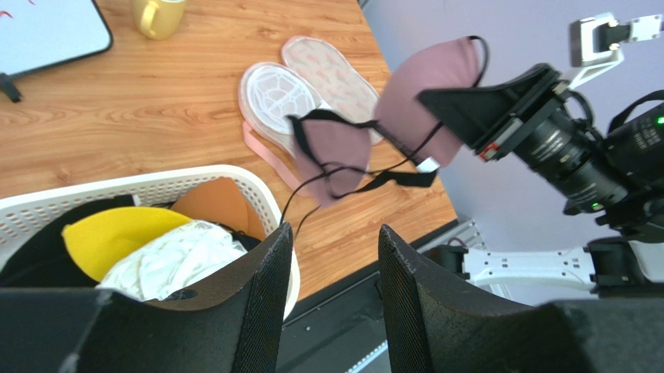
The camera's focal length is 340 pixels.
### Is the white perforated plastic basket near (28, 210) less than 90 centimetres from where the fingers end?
yes

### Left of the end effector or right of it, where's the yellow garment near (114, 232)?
To line up with the yellow garment near (114, 232), the gripper must shift left.

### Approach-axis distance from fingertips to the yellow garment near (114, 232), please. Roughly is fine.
The approach depth from the fingertips to the yellow garment near (114, 232) is about 0.14 metres.

